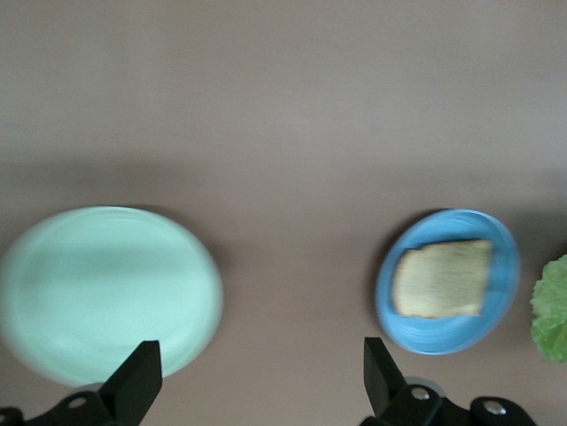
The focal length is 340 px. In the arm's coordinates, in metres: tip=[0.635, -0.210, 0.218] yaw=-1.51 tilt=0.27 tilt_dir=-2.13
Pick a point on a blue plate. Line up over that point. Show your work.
Blue plate: pixel (438, 336)
Spot straight below the gripper: (230, 224)
Gap right in the picture ≈ 0.267 m
Gap up in the picture ≈ -0.173 m
Picture right, in the arm's axes = (cos(yaw), sin(yaw)) = (cos(-1.51), sin(-1.51)) = (0.061, -0.998)
Picture up, in the arm's axes = (-sin(yaw), cos(yaw)) = (0.998, 0.061)
Move = gap right · picture right + gap up · picture up = 0.267 · (0.061, -0.998) + (-0.173) · (0.998, 0.061) = (-0.156, -0.277) m
Goal = tip + move = (0.635, -0.210) + (-0.156, -0.277) = (0.479, -0.487) m
Distance to move = √((-0.156)² + (-0.277)²) = 0.318 m
Lined up already (within 0.02 m)? 0.318 ≥ 0.02, so no
